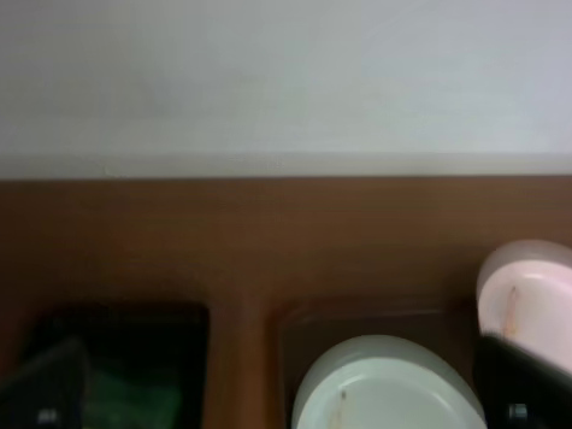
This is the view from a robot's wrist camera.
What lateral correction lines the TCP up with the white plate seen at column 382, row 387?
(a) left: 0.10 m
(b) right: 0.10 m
b
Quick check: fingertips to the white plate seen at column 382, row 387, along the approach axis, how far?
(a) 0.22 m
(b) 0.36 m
a
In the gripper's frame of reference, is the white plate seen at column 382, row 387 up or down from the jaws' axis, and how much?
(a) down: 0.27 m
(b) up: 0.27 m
a
